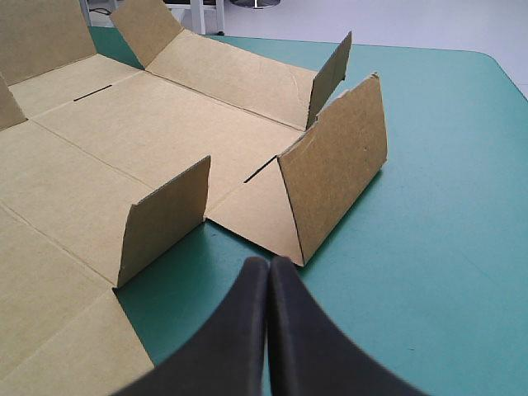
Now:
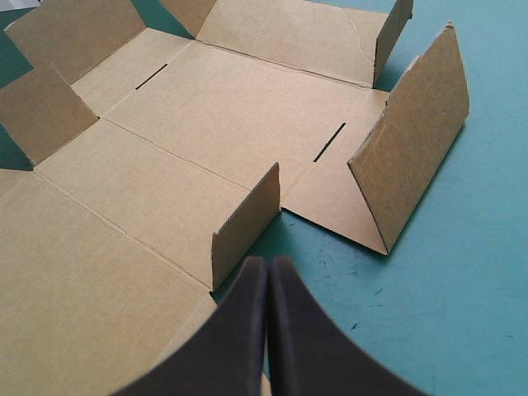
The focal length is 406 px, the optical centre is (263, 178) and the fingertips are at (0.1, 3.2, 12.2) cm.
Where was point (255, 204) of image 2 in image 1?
[181, 192]
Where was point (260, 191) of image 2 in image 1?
[189, 178]
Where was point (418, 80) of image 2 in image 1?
[346, 110]
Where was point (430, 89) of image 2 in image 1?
[355, 123]
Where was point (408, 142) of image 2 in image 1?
[333, 162]
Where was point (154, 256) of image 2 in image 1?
[57, 249]
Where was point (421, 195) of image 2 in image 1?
[340, 219]
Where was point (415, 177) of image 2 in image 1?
[336, 198]
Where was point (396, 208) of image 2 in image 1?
[316, 221]
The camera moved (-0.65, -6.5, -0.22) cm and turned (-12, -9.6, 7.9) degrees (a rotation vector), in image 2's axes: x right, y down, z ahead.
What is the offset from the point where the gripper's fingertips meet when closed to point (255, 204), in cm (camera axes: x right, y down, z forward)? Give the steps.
In image 1: (181, 192)
Lens distortion: small
Corrected for the turn = (181, 192) rotated by (12, 9.6, -7.9) degrees = (246, 113)
Shift in y = 113 - 204 = -91 px
Pixels from centre = 113 - 178 = -65 px
Depth = (focal length * move down - pixels from centre * move ahead) / shift = (406 * (-6.5) - (-65) * (-0.22)) / (-91) = (-2639 - 14.3) / (-91) = -2653.3 / (-91) = 29.2 cm
Right of the camera = (x - centre x) * depth / focal length = (255 - 263) * 29.2 / 406 = -0.6 cm
Down from the camera = (y - centre y) * depth / focal length = (204 - 178) * 29.2 / 406 = 1.9 cm
From the fingertips = (right, down, depth) - fingertips = (-0.6, 1.9, 29.2) - (0.1, 3.2, 12.2) = (-0.7, -1.3, 17.0) cm
Between the fingers? no
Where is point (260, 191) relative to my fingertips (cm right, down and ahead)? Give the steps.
In image 1: (189, 178)
Lens distortion: small
Corrected for the turn = (189, 178) rotated by (12, 9.6, -7.9) degrees = (252, 98)
Shift in y = 98 - 191 = -93 px
Pixels from centre = 98 - 178 = -80 px
Depth = (focal length * move down - pixels from centre * move ahead) / shift = (406 * (-6.5) - (-80) * (-0.22)) / (-93) = (-2639 - 17.6) / (-93) = -2656.6 / (-93) = 28.6 cm
Right of the camera = (x - centre x) * depth / focal length = (260 - 263) * 28.6 / 406 = -0.2 cm
Down from the camera = (y - centre y) * depth / focal length = (191 - 178) * 28.6 / 406 = 0.9 cm
From the fingertips = (right, down, depth) - fingertips = (-0.2, 0.9, 28.6) - (0.1, 3.2, 12.2) = (-0.3, -2.3, 16.4) cm
Between the fingers? no
